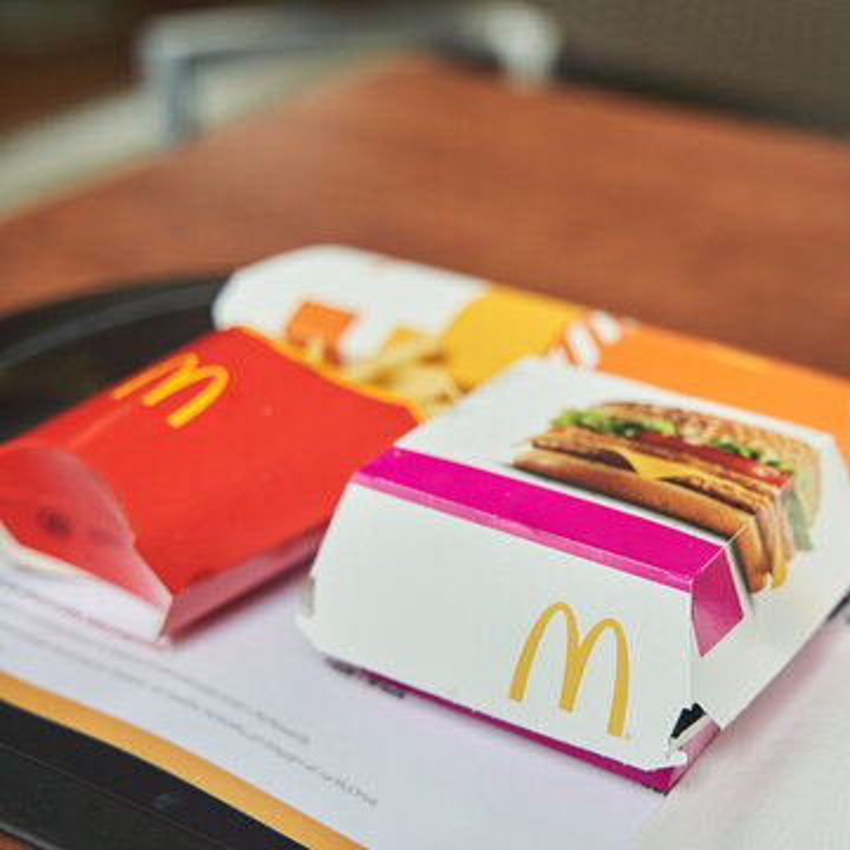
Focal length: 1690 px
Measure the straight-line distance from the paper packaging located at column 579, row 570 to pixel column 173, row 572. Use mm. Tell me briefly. The distance is about 114 mm.
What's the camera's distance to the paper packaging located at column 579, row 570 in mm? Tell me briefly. Looks like 421 mm.
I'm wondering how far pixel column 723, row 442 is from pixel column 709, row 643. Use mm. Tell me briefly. Approximately 65 mm.
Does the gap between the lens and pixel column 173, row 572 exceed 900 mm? no
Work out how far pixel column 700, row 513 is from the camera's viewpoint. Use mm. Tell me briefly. About 431 mm.
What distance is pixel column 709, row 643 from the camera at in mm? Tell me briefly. About 420 mm.
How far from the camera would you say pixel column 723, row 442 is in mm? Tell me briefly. 461 mm or so.
